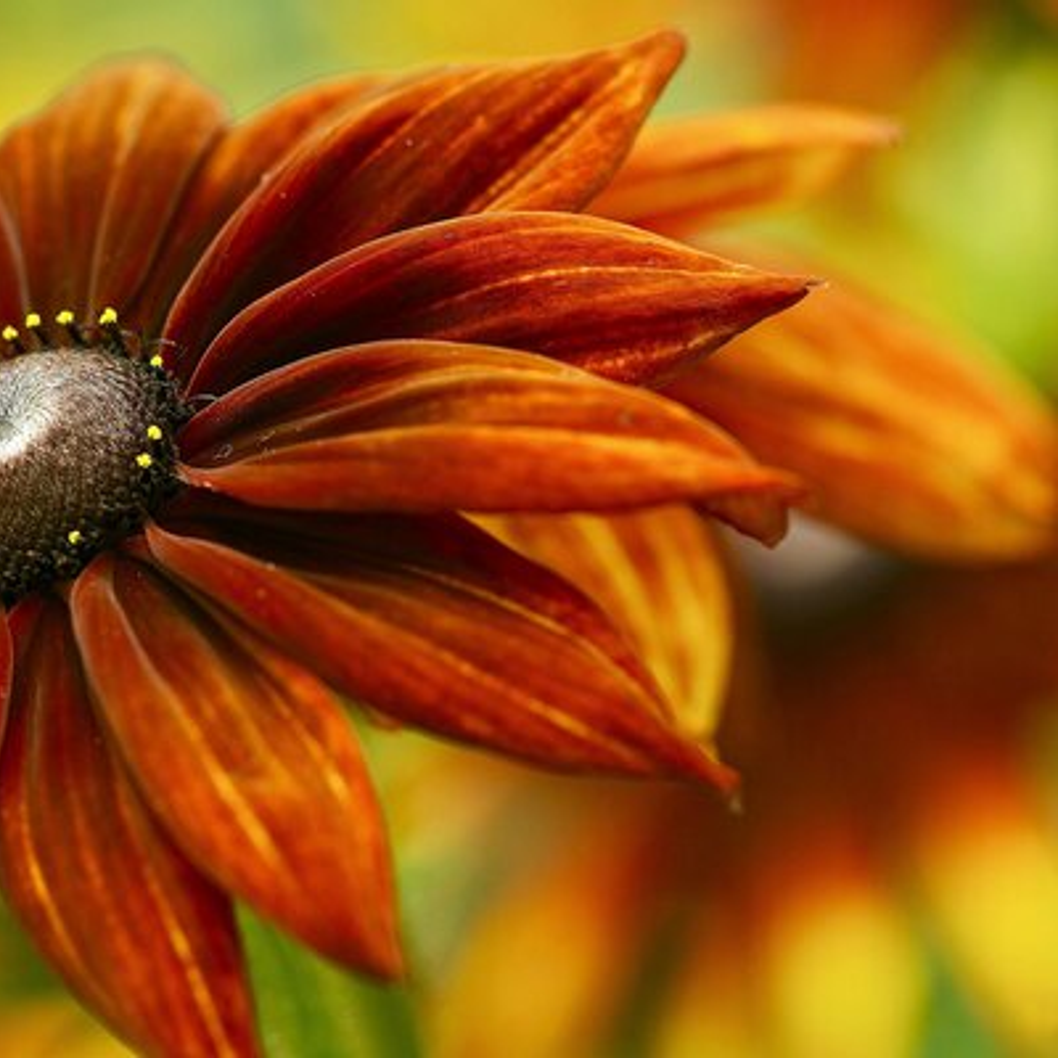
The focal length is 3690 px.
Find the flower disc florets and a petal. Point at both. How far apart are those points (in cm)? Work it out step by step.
Flower disc florets: pixel (40, 466), depth ≈ 20.5 cm
Petal: pixel (509, 300), depth ≈ 19.9 cm
Difference across the image ≈ 2.7 cm
Depth difference = 20.5 − 19.9 = 0.6 cm
Distance = √(difference across the image² + depth difference²) = √(2.7² + 0.6²) = 2.8 cm
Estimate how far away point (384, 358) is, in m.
0.197
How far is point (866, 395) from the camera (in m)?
0.241
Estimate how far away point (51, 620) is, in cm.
20.2
